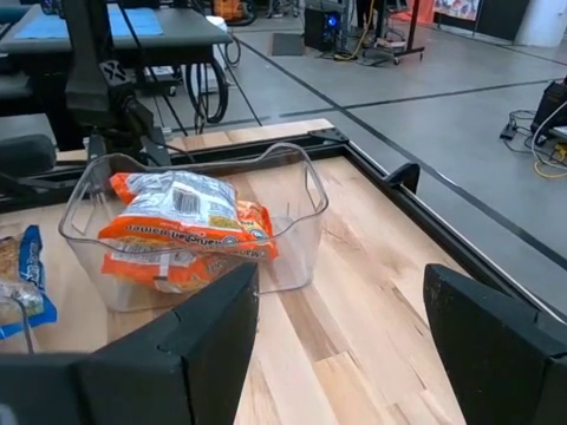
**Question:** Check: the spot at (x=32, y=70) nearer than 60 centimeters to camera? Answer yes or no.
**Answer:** No

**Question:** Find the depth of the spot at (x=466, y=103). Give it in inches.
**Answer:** Approximately 151.4 inches

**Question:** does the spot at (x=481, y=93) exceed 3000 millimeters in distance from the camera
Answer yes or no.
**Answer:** Yes

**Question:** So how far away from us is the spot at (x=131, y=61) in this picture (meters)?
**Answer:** Approximately 0.932 meters

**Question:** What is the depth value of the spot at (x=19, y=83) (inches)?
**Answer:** Approximately 35.1 inches

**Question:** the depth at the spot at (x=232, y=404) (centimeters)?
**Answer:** Approximately 8.3 centimeters

